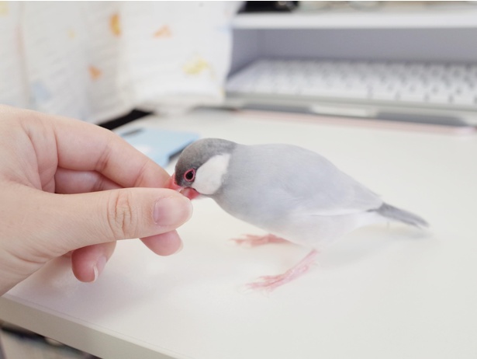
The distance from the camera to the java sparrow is 12.4 in.
